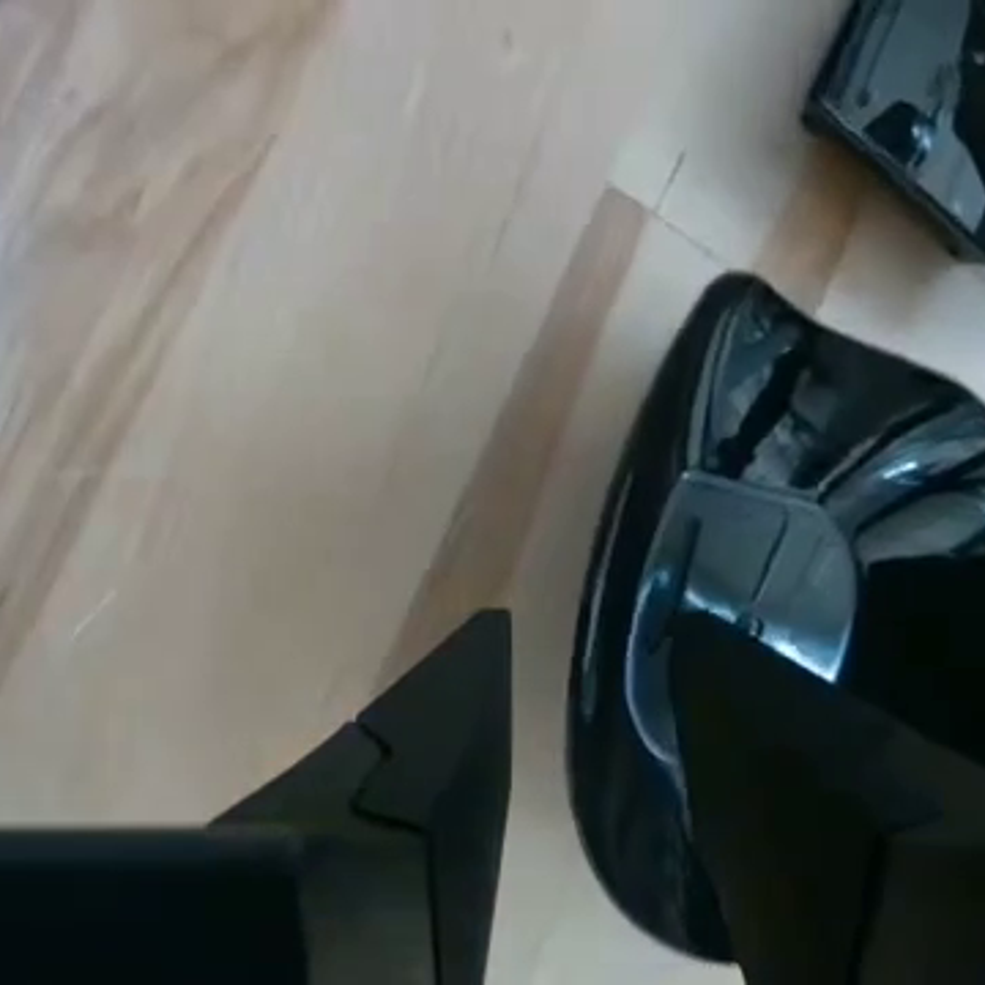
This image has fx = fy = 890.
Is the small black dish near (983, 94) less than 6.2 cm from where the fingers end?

no

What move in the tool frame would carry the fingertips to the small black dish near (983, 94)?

right 7.0 cm, up 7.0 cm, forward 7.0 cm

